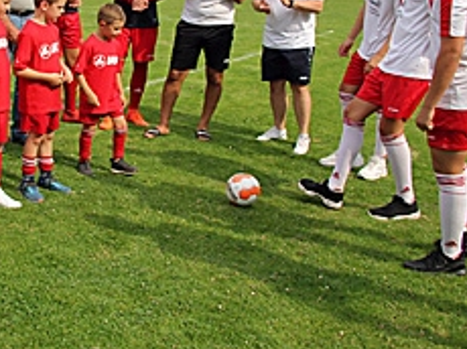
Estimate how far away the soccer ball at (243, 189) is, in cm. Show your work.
Edge pixels: (226, 189), (261, 189)
Physical size ≈ 29.4 cm
Size in the image = 261 - 226 = 35 px
Focal length ≈ 690 px
Depth = focal length · physical size / size in the image = 690 · 29.4 / 35 = 579.6 cm
